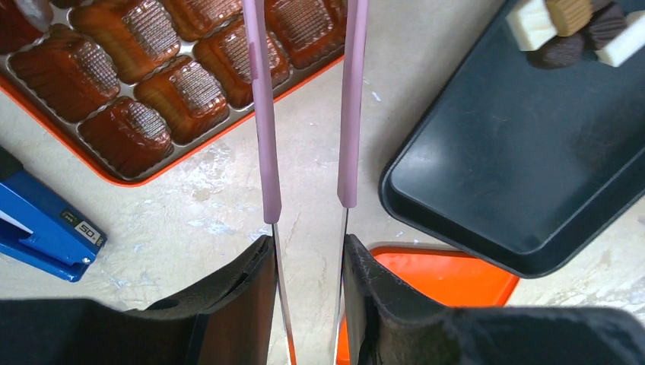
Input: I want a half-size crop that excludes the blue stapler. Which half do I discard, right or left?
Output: left
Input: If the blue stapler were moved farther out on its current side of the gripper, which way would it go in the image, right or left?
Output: left
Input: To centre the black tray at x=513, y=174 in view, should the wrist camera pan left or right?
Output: right
